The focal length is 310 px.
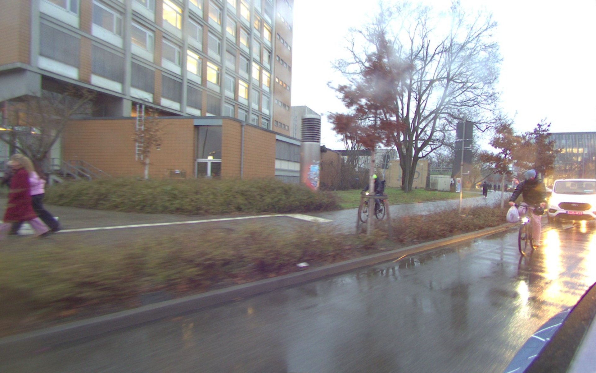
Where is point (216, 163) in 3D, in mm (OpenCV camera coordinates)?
(-5750, -1420, 22741)

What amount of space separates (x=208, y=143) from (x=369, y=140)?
16752 millimetres

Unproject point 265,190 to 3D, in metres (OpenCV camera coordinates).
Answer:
(-1.17, 0.29, 12.78)

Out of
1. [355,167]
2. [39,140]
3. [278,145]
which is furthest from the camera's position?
[355,167]

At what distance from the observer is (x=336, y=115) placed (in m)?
7.22

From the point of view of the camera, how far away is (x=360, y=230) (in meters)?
7.95

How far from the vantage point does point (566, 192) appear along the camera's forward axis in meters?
14.0

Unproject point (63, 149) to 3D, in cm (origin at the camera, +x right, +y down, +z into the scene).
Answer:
(-1743, -247, 2334)

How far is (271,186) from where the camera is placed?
1283cm

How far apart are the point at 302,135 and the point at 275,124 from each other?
38906 mm

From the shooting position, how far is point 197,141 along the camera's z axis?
20.6 meters

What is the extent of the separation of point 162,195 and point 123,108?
18.1 meters

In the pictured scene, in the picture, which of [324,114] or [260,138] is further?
[260,138]

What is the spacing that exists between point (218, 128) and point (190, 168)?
3.42 m

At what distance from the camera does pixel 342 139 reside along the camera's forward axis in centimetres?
811

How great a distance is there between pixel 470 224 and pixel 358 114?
19.6 ft

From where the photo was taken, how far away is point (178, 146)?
67.1 feet

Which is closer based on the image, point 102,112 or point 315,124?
point 315,124

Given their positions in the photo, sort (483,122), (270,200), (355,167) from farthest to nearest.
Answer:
(355,167)
(483,122)
(270,200)

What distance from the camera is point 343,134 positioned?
26.5 ft

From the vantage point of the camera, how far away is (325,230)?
734 centimetres

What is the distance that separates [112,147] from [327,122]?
2002 cm

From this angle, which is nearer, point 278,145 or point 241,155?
point 241,155
